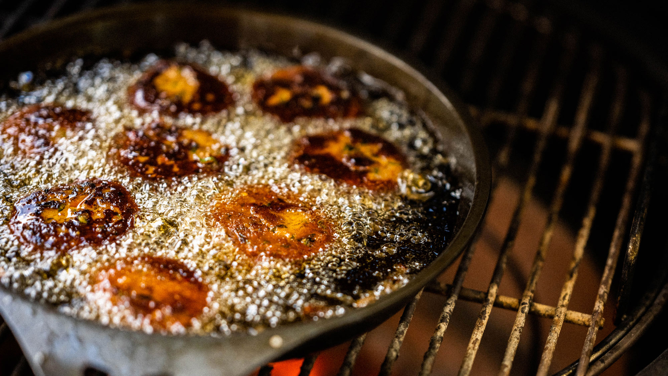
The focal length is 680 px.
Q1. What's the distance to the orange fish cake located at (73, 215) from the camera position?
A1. 37.1 cm

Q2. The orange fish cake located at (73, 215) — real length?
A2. 7.0 cm

